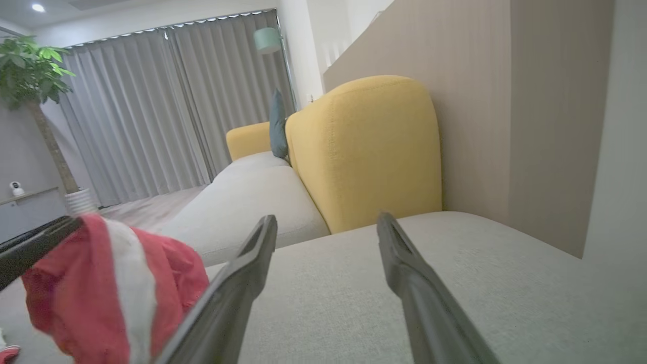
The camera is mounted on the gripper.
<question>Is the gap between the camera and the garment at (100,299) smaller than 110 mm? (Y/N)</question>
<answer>N</answer>
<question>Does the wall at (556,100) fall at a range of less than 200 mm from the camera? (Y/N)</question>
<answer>N</answer>
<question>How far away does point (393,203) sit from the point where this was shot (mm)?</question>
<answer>639 mm</answer>
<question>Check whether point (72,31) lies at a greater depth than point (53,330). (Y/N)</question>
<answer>Y</answer>
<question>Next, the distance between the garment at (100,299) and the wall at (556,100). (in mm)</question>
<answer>751 mm</answer>
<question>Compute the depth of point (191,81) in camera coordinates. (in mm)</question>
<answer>3248 mm</answer>
